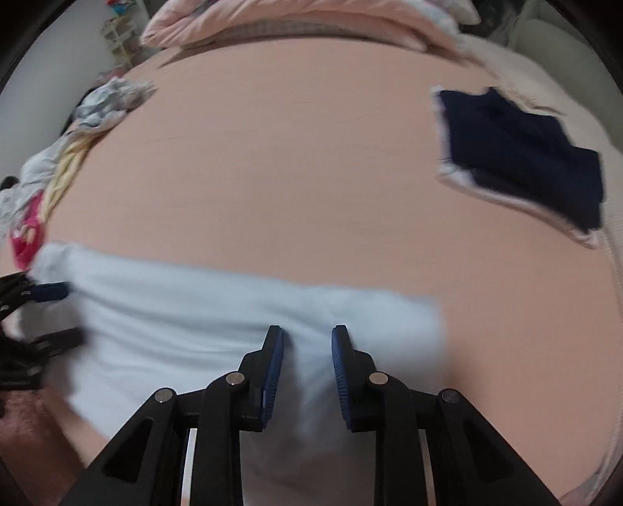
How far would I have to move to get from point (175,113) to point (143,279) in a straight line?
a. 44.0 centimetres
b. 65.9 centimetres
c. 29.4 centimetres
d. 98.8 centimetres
c
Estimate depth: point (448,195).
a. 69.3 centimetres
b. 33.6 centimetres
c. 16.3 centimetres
c
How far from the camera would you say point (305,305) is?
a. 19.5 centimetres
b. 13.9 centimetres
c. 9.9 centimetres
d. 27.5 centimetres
b
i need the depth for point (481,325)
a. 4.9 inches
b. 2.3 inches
a
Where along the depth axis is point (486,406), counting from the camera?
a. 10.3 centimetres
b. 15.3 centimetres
a
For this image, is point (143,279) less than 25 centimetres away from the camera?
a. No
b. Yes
b
